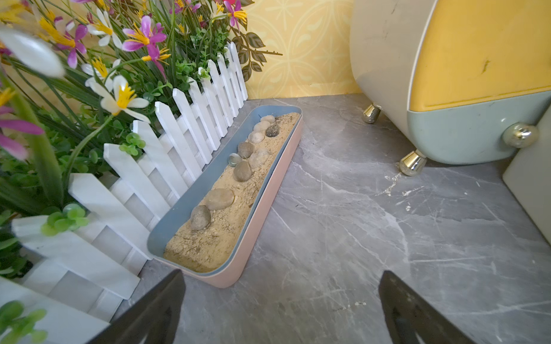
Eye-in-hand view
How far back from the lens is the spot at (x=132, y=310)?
approximately 0.072 m
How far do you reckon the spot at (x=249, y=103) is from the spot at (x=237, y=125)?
approximately 0.088 m
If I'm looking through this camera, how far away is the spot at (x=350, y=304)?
approximately 0.169 m
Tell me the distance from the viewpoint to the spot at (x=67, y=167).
approximately 0.147 m
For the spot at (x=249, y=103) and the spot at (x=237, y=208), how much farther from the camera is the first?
approximately 0.251 m
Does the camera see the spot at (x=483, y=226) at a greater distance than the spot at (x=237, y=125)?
no
